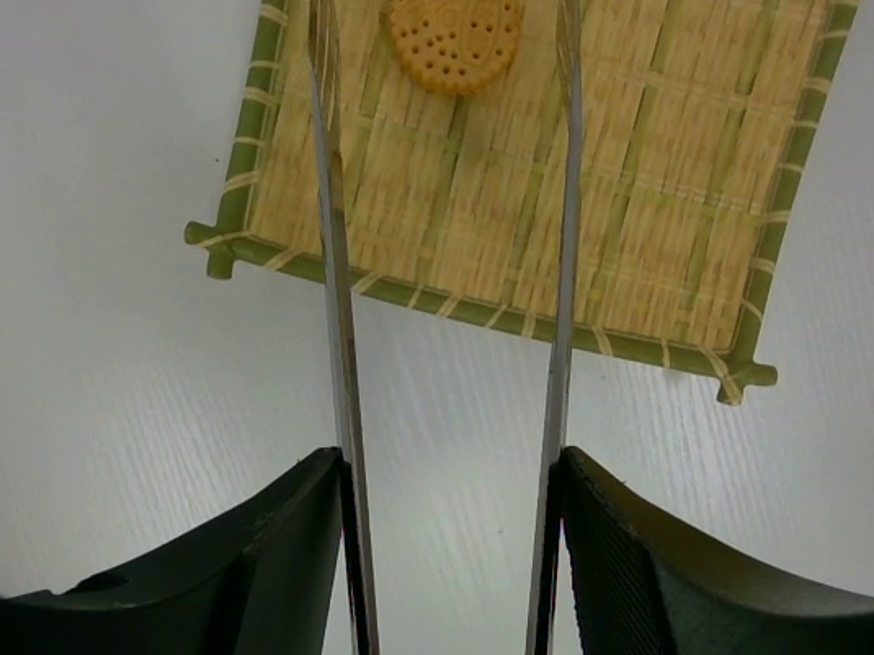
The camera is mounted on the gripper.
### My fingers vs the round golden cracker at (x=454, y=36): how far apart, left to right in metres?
right: 0.002

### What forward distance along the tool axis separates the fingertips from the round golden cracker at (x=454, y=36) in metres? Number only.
0.160

